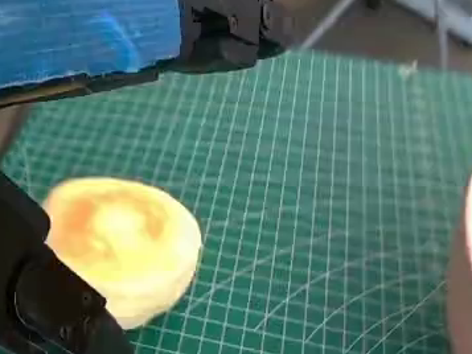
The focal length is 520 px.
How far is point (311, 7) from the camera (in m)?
1.466
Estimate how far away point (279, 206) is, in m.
0.296
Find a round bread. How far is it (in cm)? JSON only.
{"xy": [122, 243], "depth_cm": 22.1}
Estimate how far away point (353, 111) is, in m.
0.347
